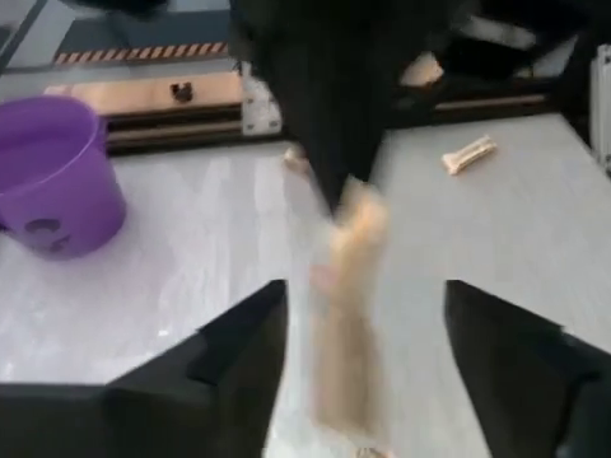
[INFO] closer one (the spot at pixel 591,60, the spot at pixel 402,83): spot at pixel 402,83
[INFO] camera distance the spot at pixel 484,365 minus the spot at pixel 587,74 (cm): -42
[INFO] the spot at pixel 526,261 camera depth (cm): 41
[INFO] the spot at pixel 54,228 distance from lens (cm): 41
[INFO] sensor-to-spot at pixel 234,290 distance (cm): 42
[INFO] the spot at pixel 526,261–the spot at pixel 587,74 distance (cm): 28
